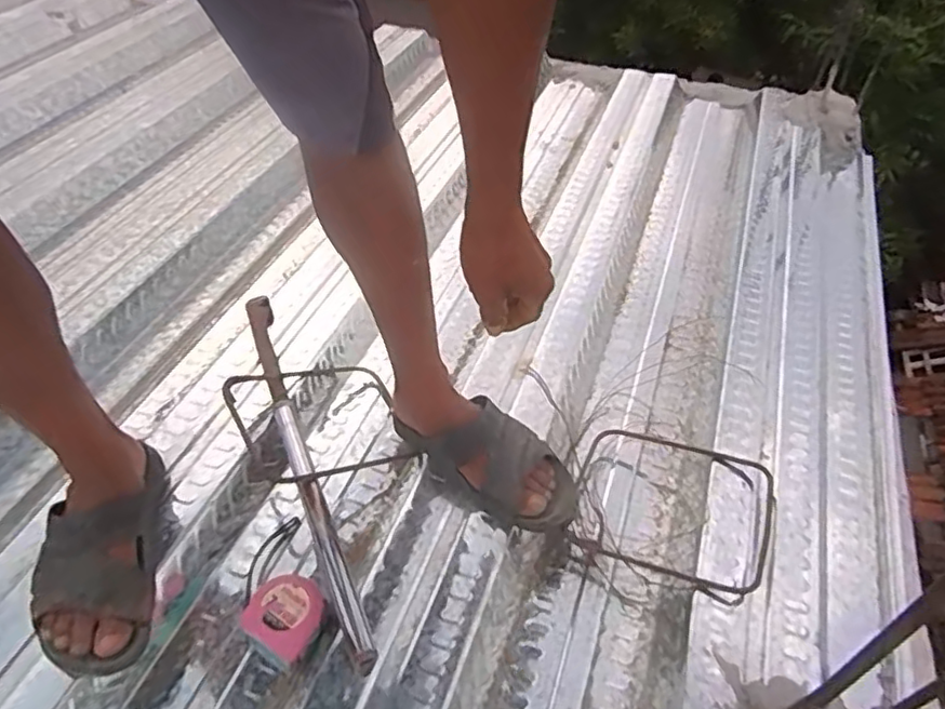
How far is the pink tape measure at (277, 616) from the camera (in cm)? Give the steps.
Edges: (317, 585), (256, 646)
Actual size ≈ 9.3 cm
Size in the image = sqrt((317 - 256)^2 + (646 - 585)^2) = 86 px
Focal length ≈ 660 px
Distance = focal length * actual size / size in the image = 660 * 9.3 / 86 = 71.4 cm
